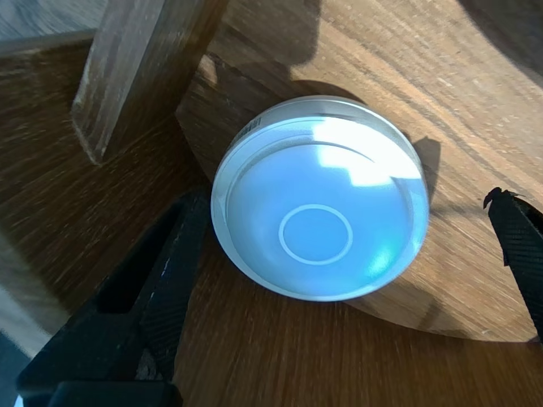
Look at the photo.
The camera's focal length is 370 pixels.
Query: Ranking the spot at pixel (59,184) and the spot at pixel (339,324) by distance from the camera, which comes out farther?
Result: The spot at pixel (339,324).
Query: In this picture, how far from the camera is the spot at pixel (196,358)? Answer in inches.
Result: Roughly 5.3 inches.
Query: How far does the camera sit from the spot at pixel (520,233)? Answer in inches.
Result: Roughly 3.6 inches.
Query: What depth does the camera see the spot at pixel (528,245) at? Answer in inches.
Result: Roughly 3.5 inches.
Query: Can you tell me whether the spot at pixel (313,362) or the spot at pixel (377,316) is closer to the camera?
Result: The spot at pixel (313,362).
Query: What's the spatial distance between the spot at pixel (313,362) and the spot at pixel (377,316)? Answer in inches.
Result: Roughly 2.6 inches.
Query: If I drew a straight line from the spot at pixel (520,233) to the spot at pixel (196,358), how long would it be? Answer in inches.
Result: Roughly 4.4 inches.
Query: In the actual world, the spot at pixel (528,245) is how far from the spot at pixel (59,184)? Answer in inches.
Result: Roughly 5.0 inches.
